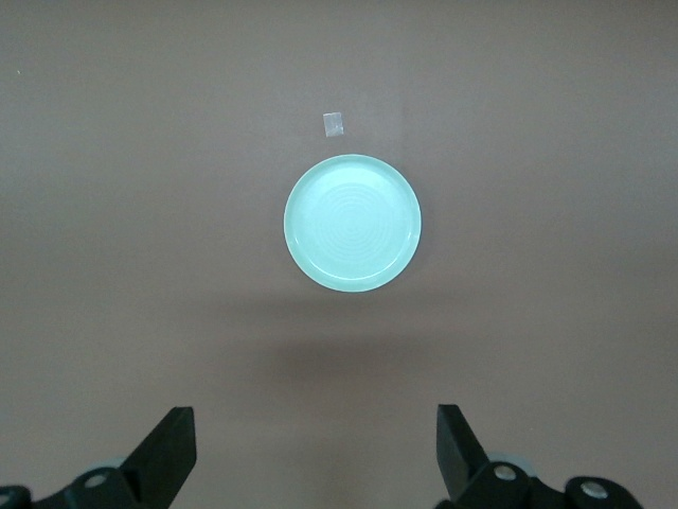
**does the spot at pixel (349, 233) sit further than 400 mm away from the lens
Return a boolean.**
True

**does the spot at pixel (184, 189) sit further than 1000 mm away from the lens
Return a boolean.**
False

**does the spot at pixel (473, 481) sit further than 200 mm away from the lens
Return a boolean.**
False

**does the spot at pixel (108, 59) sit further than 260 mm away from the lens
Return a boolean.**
True

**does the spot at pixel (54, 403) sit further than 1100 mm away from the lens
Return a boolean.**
False

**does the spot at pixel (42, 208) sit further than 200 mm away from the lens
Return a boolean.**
True

